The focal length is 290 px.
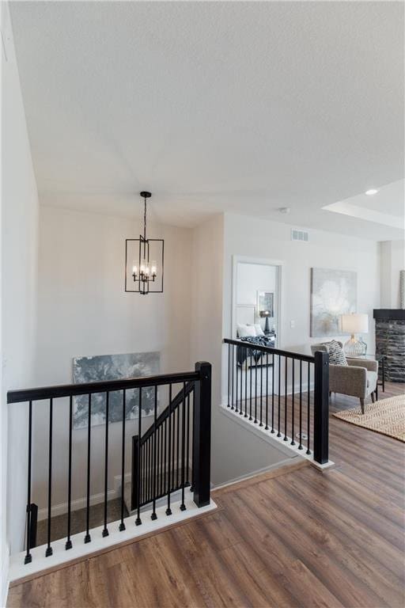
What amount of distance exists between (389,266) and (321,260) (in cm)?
194

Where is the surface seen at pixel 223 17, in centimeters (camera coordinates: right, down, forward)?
(10, -143, 143)

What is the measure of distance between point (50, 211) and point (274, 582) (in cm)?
480

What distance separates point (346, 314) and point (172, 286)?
3319 mm

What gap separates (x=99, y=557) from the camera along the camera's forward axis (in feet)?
5.32

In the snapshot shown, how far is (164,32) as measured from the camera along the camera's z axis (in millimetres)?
1521

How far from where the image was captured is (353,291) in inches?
230

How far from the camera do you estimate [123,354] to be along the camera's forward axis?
191 inches

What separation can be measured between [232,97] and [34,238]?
9.07 feet

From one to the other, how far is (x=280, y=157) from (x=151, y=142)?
4.05 feet

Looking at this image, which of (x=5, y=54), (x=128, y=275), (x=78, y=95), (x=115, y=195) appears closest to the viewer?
(x=5, y=54)

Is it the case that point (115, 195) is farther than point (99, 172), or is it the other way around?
point (115, 195)

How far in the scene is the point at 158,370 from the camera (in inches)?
201

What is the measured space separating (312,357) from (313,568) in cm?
157

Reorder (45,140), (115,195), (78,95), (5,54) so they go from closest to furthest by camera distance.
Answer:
1. (5,54)
2. (78,95)
3. (45,140)
4. (115,195)

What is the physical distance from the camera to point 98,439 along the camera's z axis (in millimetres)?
4586

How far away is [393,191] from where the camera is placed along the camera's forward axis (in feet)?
13.8

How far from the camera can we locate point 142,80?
6.08 ft

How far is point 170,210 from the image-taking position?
444 centimetres

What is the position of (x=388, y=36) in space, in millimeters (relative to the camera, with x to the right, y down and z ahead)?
(1001, -1434, 1543)

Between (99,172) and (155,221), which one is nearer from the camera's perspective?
(99,172)

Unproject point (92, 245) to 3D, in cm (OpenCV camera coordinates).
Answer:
(-178, -94, 462)

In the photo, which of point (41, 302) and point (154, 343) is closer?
point (41, 302)
